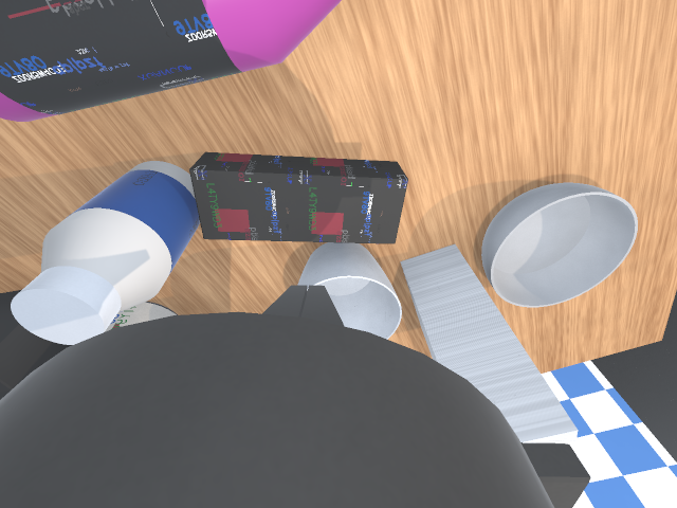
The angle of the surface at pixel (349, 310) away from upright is 12 degrees.
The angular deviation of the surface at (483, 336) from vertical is 0 degrees.
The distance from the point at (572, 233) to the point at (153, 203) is 27.8 cm.
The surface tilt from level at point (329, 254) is 78 degrees.
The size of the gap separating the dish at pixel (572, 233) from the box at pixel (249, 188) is 6.8 cm.
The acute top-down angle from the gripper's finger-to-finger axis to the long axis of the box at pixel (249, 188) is 3 degrees.
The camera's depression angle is 55 degrees.
